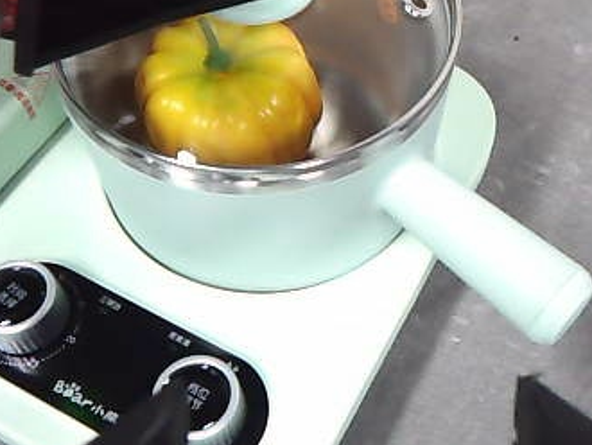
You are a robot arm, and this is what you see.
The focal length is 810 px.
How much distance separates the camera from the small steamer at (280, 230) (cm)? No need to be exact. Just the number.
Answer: 30
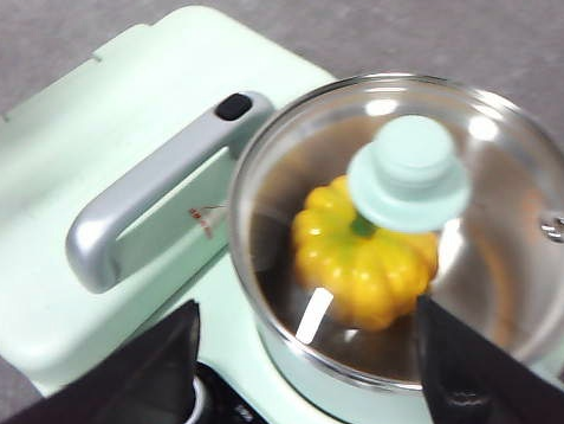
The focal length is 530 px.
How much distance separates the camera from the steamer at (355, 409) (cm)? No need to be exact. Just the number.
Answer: 25
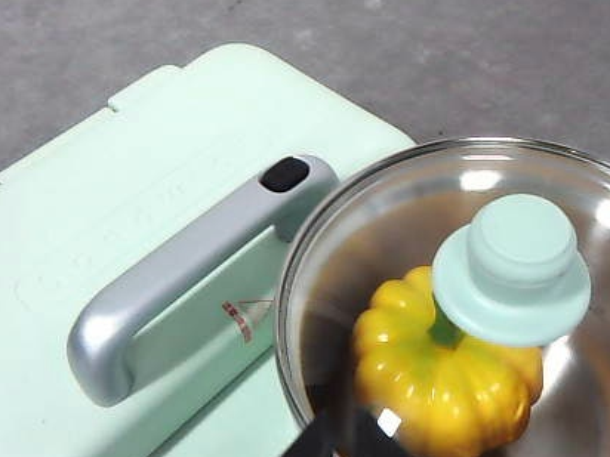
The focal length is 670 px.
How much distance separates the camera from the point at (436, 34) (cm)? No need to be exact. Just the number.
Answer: 56
